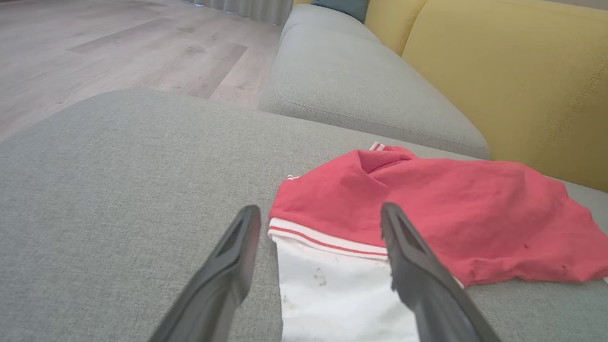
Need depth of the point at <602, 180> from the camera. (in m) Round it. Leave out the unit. 0.66
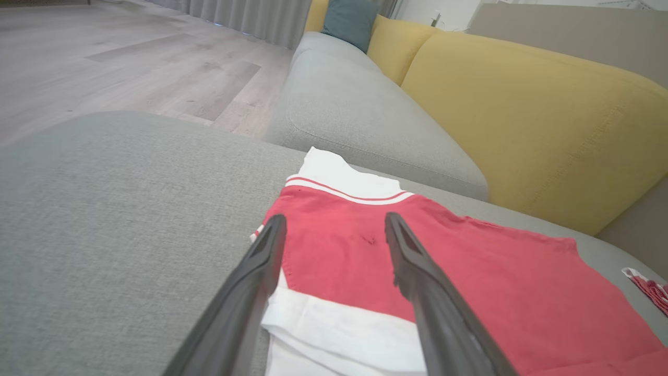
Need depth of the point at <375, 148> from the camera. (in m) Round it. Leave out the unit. 0.55
